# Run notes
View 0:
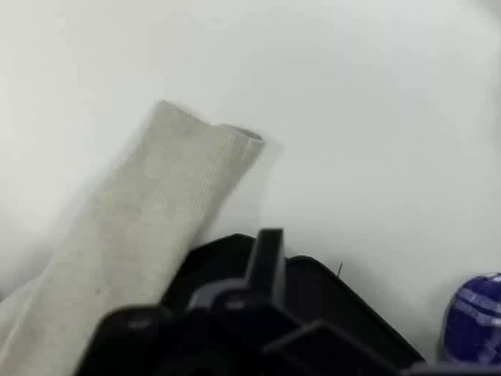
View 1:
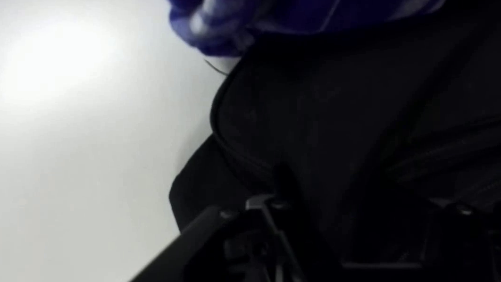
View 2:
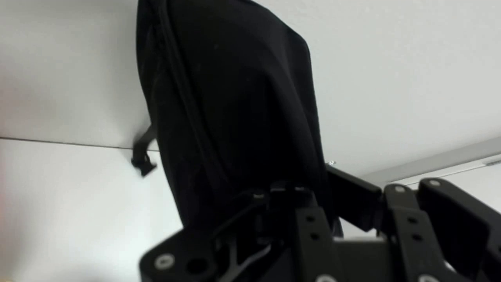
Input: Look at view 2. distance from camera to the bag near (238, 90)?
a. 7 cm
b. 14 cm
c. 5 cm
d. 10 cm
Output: b.
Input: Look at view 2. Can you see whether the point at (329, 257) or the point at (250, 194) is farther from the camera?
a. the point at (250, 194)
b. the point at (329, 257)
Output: a.
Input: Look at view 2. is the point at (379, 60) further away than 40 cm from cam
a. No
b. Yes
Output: b.
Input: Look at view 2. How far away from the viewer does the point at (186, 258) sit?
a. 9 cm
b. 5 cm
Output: a.
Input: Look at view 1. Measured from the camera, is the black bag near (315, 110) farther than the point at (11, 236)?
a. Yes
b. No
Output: b.
